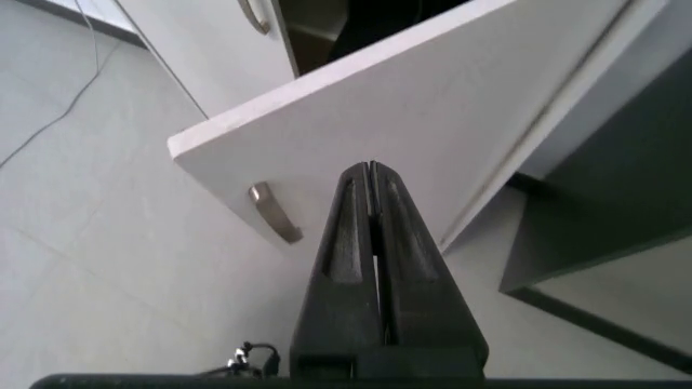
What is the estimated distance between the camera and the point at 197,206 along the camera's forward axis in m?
1.175

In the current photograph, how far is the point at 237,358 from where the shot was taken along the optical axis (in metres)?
0.952

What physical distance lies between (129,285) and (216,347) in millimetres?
369

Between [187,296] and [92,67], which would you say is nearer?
[187,296]

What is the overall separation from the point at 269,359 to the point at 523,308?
27.35 inches

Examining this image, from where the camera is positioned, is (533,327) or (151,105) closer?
(533,327)

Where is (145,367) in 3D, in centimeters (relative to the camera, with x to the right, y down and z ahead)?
(-57.0, 50.9, 100.5)

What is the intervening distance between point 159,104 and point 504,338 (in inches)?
55.35

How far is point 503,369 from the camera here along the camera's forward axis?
0.872 metres

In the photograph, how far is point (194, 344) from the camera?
1014mm

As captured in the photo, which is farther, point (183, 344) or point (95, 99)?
point (95, 99)

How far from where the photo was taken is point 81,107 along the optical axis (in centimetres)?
142.0

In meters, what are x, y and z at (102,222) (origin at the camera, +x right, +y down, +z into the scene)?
(-0.839, 0.105, 1.217)

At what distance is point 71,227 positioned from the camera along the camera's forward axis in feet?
4.041

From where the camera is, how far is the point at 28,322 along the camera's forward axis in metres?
1.136

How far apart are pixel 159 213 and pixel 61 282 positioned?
0.395 m

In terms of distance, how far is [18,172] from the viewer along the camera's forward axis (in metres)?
1.358

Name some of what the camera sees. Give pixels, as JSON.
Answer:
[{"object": "handle", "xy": [270, 212]}]
